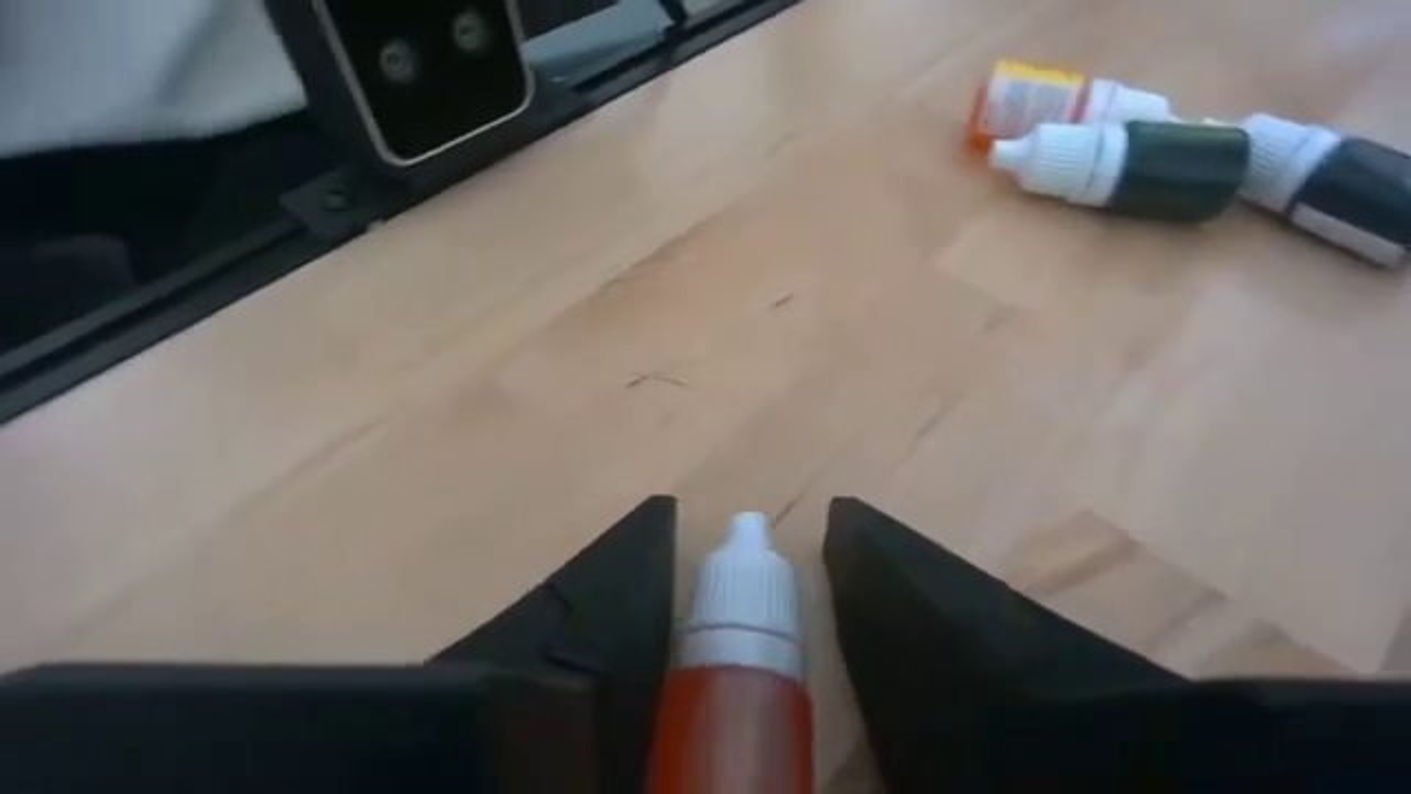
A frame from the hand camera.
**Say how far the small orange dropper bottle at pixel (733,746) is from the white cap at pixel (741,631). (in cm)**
The distance is about 1.3 centimeters.

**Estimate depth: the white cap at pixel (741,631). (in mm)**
It's 86 millimeters away.

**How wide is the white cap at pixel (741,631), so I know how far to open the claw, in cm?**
Approximately 1.3 centimeters.

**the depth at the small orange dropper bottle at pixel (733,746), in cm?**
That's 7.9 centimeters.

